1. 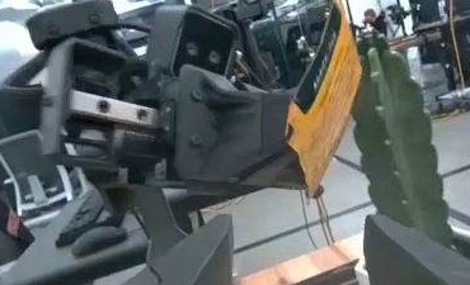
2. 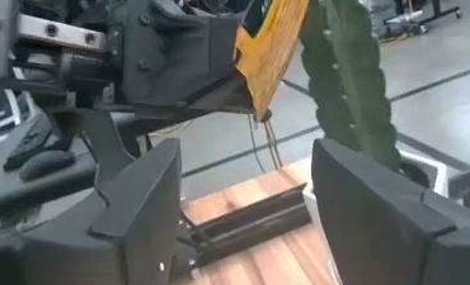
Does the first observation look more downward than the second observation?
no
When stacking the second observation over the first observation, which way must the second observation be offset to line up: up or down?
down
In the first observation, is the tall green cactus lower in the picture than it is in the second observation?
yes
